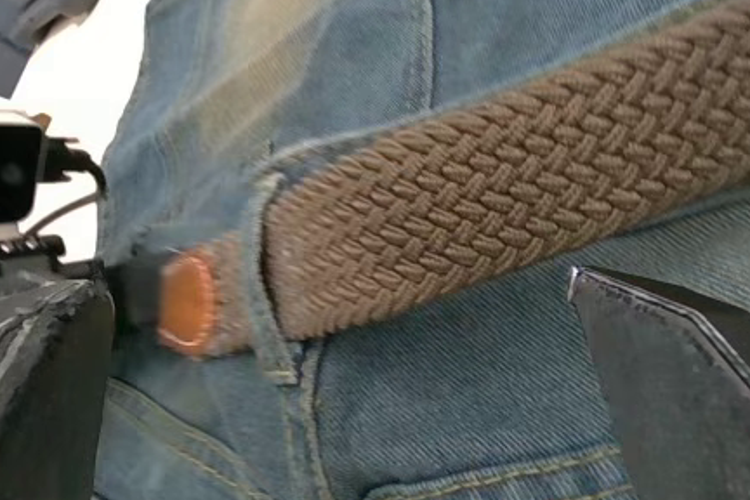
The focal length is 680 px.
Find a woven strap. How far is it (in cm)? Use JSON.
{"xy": [467, 195], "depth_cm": 14.1}
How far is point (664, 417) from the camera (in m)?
0.08
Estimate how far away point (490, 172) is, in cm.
13.9
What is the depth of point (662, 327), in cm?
7.9
